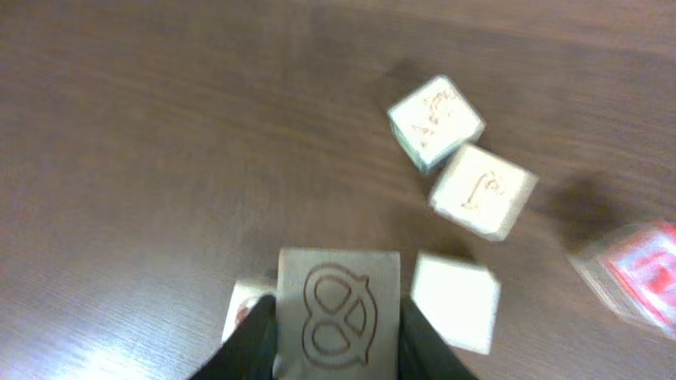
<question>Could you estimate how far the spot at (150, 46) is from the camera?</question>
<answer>23.8 centimetres</answer>
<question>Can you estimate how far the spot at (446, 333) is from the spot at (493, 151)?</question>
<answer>9.4 centimetres</answer>
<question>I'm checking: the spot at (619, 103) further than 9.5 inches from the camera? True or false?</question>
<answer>false</answer>
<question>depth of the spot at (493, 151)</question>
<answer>17.6 centimetres</answer>
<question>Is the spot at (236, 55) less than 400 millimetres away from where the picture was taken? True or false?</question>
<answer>true</answer>
